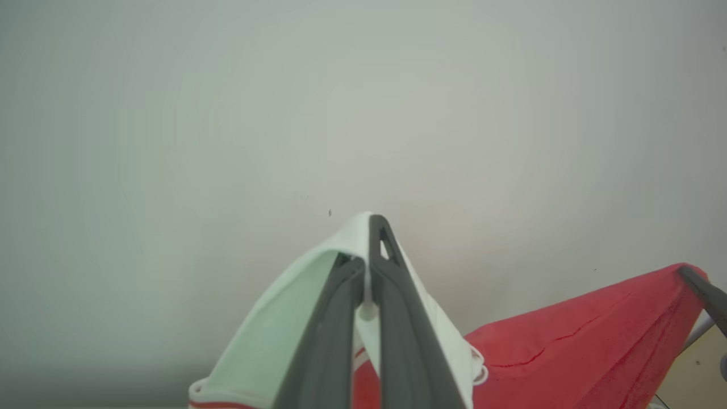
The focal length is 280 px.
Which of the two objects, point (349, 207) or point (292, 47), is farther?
point (349, 207)

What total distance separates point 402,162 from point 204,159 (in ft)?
0.76

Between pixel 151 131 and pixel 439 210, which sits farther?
pixel 439 210

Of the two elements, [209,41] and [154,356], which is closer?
[209,41]

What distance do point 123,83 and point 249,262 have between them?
230 mm

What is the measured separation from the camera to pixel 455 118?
36.1 centimetres

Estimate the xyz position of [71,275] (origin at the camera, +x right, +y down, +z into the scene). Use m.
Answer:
(-0.339, 0.068, 0.300)

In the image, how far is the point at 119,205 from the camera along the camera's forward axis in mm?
286

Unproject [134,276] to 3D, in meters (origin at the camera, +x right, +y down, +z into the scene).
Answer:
(-0.278, 0.072, 0.323)

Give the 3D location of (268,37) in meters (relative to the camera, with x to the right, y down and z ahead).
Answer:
(-0.095, -0.179, 0.268)

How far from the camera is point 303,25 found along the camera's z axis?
0.27m

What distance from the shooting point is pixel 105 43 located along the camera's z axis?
0.23 meters

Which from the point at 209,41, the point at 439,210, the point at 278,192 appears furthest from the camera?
the point at 439,210

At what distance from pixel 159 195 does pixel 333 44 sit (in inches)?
9.75

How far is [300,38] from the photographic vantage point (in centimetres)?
27.5

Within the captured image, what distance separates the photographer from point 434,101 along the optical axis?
0.34 metres

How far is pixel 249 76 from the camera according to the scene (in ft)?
0.91

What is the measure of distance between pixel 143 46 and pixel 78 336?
36.6cm

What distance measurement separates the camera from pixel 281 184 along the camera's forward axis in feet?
1.07

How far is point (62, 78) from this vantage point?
0.23m

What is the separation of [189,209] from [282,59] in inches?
7.60

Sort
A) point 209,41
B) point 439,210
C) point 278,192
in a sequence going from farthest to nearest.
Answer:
point 439,210 → point 278,192 → point 209,41

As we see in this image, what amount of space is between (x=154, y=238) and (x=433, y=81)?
0.38 metres
